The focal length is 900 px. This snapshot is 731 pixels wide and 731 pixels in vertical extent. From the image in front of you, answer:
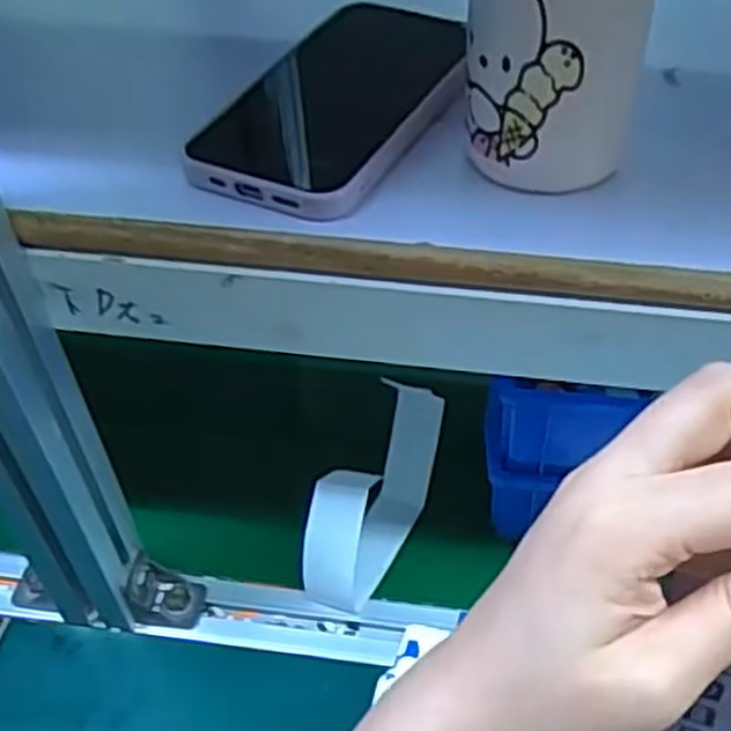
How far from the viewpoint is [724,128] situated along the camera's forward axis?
39.6 centimetres

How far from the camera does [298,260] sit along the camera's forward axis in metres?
0.351

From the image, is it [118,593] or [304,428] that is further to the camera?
[304,428]

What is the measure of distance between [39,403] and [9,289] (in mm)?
50

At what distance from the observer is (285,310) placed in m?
0.367

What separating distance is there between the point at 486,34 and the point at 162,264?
0.145 m

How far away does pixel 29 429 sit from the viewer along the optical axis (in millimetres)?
383

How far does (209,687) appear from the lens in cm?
47.6

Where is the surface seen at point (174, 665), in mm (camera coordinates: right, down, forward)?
(-106, 167, 485)

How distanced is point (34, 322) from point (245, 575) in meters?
0.480

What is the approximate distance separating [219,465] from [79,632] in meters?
0.294

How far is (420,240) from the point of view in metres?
0.341

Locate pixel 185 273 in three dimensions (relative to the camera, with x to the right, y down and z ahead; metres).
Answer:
(-0.069, -0.033, 0.366)

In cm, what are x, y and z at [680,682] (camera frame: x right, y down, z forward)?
(7.8, 7.8, 20.7)

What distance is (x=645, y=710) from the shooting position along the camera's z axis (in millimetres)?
205

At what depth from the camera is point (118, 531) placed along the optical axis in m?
0.465

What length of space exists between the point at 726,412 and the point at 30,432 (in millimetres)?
281

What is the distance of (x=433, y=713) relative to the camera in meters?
0.236

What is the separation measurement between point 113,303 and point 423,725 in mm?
223
